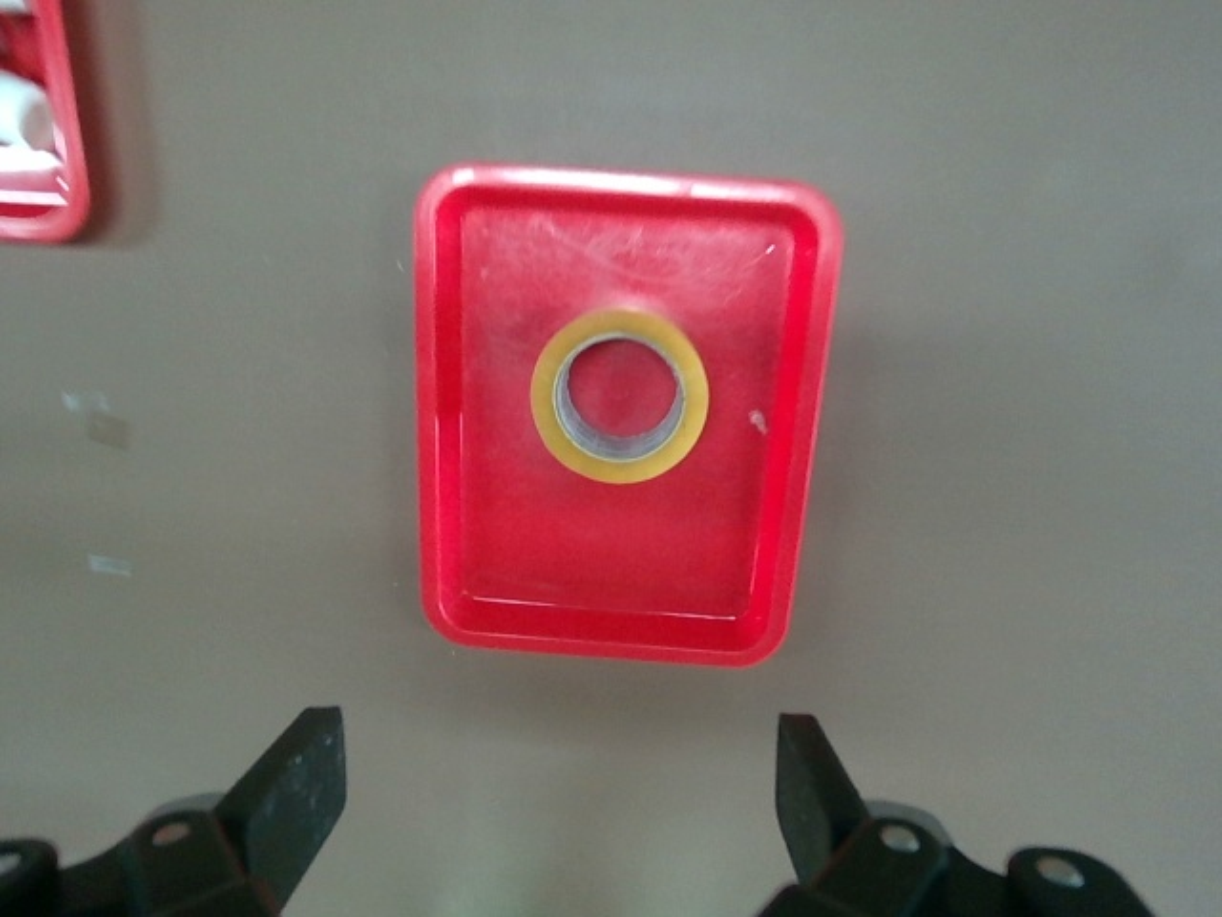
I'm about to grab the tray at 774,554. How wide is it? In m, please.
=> 0.266 m
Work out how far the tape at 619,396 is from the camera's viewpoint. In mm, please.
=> 516 mm
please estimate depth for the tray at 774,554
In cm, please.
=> 52.2 cm
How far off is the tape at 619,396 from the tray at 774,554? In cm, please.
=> 15.6 cm
